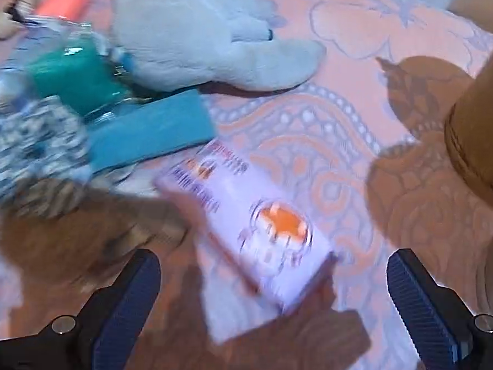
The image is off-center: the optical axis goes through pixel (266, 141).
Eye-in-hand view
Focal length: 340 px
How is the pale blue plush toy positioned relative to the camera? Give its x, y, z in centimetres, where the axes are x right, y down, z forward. -3.7, -6.7, 17.3
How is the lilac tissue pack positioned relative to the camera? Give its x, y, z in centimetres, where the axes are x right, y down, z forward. -0.8, 2.4, 14.4
